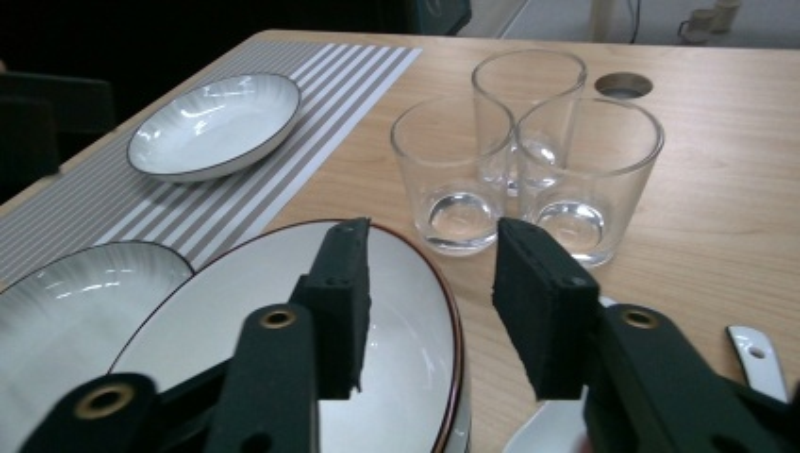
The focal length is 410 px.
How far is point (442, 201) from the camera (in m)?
0.243
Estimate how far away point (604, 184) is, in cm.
19.8
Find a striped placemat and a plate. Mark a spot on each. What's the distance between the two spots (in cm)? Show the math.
Striped placemat: at (106, 204), depth ≈ 40.1 cm
Plate: at (216, 131), depth ≈ 46.1 cm
Gap across the image ≈ 11.9 cm
Depth gap = 46.1 - 40.1 = 6.0 cm
Straight-line distance = sqrt(gap across the image^2 + depth gap^2) = sqrt(11.9^2 + 6.0^2) = 13.3 cm
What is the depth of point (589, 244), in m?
0.238
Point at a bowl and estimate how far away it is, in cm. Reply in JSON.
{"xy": [76, 306], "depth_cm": 28.3}
